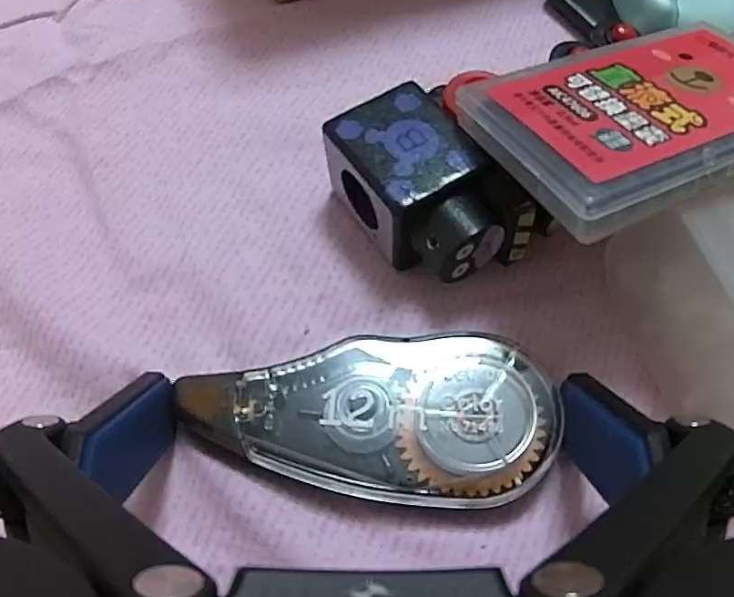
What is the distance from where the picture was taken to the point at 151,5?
0.230 m

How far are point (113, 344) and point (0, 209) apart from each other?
2.51 inches

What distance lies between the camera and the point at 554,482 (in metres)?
0.146

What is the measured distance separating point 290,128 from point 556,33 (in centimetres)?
10.4

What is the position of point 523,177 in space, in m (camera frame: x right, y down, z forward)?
(0.034, -0.026, 0.142)

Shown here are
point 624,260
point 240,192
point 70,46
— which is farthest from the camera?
point 70,46

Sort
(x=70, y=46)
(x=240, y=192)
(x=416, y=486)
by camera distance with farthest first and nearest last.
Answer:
(x=70, y=46), (x=240, y=192), (x=416, y=486)

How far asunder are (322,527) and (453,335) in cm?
5.3

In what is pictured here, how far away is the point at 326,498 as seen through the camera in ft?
0.482

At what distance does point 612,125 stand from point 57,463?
12.6 centimetres

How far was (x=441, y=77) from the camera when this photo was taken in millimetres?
212

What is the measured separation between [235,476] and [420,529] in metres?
0.043

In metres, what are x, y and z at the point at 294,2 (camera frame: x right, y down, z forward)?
(-0.027, -0.107, 0.229)

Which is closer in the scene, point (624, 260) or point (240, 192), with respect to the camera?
point (624, 260)

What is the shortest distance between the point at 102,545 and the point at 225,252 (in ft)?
0.388

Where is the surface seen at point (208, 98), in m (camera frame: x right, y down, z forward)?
(-0.051, -0.063, 0.206)

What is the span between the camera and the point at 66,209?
185 mm

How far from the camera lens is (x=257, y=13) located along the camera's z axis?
8.94 inches

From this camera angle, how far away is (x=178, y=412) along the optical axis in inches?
5.82

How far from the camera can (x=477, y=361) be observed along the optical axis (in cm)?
14.7

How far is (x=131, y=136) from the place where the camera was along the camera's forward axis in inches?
7.83

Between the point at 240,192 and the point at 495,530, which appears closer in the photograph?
the point at 495,530

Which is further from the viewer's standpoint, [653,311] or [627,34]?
[627,34]
